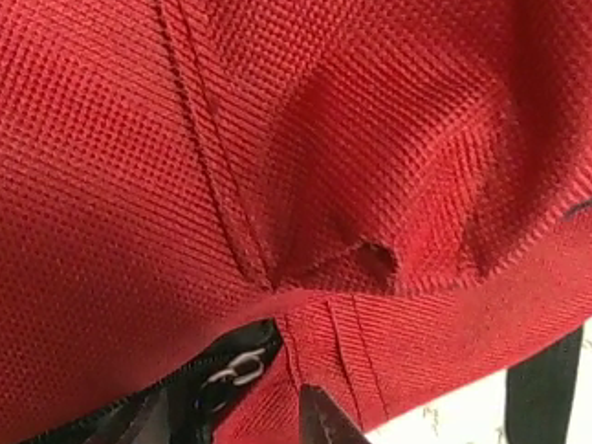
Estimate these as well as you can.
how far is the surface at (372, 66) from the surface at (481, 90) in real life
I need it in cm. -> 1.5cm
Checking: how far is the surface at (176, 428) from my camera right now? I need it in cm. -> 15.7cm
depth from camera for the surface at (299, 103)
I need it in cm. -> 10.9cm
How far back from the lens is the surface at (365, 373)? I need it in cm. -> 18.2cm
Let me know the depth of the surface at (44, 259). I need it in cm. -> 10.3cm
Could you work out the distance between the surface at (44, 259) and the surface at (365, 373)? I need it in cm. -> 10.1cm
